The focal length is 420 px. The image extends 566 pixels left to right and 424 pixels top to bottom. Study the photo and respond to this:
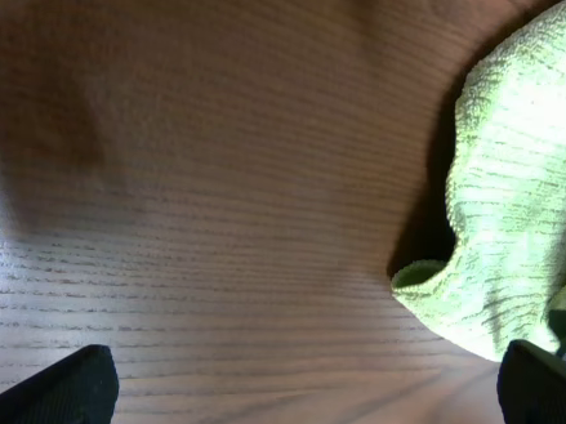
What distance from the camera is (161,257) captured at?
0.148 m

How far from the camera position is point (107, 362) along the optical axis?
0.094m

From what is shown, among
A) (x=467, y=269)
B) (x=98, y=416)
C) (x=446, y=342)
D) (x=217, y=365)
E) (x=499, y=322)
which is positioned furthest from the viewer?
(x=446, y=342)

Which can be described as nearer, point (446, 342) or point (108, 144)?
point (108, 144)

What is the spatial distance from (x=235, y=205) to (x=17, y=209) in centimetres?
6.6

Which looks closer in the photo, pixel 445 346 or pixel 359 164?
pixel 359 164

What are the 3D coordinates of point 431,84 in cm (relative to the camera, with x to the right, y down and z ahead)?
(6.2, -5.3, 17.1)

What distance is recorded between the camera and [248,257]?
6.46 inches

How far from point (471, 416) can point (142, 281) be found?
28.2 cm

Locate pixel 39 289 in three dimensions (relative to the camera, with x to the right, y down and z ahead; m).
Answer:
(-0.076, 0.024, 0.134)

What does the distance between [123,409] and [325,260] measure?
0.100 m

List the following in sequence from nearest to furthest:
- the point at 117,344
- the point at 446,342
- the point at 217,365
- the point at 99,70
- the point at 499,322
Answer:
the point at 99,70 < the point at 117,344 < the point at 217,365 < the point at 499,322 < the point at 446,342

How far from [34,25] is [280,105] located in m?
0.073

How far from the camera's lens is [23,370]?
0.142 meters

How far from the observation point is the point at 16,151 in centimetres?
11.7

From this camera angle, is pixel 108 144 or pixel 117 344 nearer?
pixel 108 144

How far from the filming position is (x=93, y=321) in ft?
0.478

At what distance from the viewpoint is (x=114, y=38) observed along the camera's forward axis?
0.116 metres

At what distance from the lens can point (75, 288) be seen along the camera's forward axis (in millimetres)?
138

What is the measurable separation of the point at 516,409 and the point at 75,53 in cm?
13.8

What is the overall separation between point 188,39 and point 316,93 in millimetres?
48

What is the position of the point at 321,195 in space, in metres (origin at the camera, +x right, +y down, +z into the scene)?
(0.016, -0.007, 0.168)

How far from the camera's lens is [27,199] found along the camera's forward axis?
12.3cm
